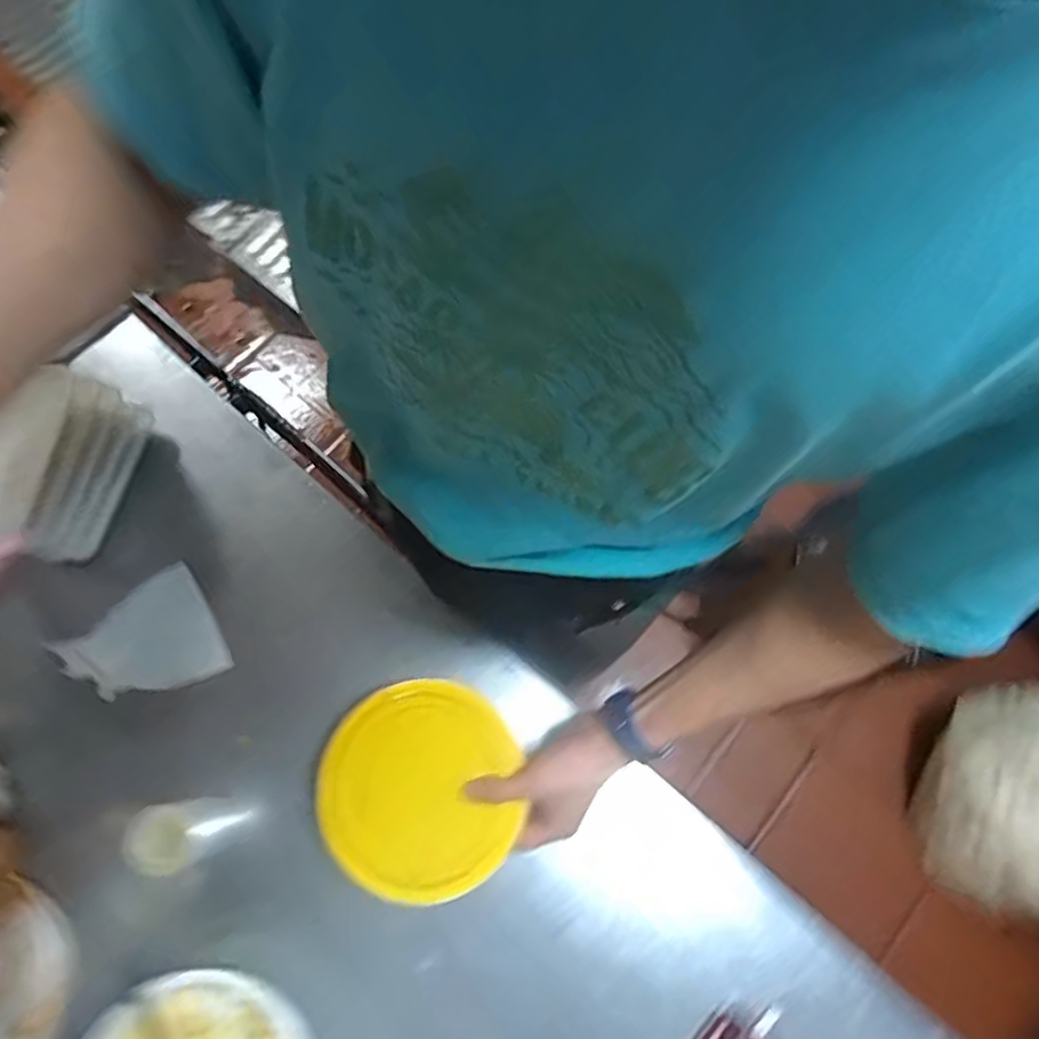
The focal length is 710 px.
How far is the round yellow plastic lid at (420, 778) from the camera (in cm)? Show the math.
Edges: (423, 677), (423, 906)
Real size ≈ 18.5 cm
Size in pixels = 906 - 677 = 229 px
Depth = focal length · real size / size in pixels = 710 · 18.5 / 229 = 57.4 cm
